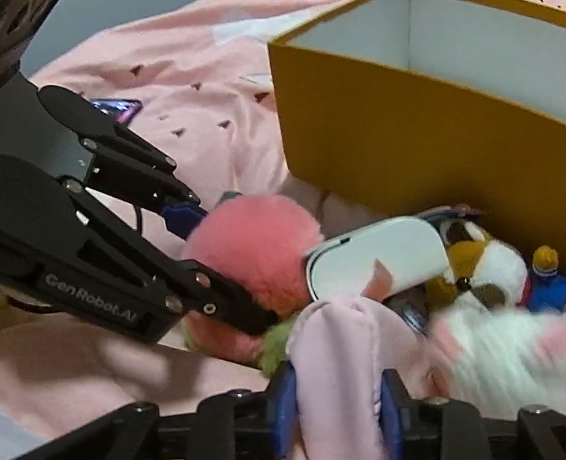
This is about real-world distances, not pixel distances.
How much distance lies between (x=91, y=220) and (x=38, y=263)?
3.1 centimetres

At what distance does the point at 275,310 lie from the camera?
0.662ft

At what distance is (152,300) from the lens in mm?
149

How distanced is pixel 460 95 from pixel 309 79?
4.35 inches

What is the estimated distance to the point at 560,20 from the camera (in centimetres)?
33.2

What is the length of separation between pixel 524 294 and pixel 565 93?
10.22 inches

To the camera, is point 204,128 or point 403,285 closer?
point 403,285

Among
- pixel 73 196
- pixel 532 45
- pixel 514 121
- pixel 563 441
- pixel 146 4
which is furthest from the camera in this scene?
pixel 146 4

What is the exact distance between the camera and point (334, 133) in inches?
12.78

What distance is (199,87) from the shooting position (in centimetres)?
43.2

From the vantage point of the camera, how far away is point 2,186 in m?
0.130

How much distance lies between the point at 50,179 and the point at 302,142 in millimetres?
231

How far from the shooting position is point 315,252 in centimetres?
19.5

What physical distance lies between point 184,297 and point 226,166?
0.810ft

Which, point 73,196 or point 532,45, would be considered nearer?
point 73,196

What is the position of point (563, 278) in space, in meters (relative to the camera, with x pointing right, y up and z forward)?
(0.159, -0.025, 0.227)

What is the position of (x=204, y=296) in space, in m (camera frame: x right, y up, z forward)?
(-0.031, -0.025, 0.177)

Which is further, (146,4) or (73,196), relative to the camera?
(146,4)

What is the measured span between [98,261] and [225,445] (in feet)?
0.298

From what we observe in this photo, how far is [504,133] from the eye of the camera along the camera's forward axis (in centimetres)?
22.9

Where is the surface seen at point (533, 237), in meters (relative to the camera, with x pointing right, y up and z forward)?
(0.156, -0.002, 0.258)

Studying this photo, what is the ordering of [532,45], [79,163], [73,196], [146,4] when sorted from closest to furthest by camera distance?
[73,196] < [79,163] < [532,45] < [146,4]

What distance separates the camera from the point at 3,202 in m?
0.126
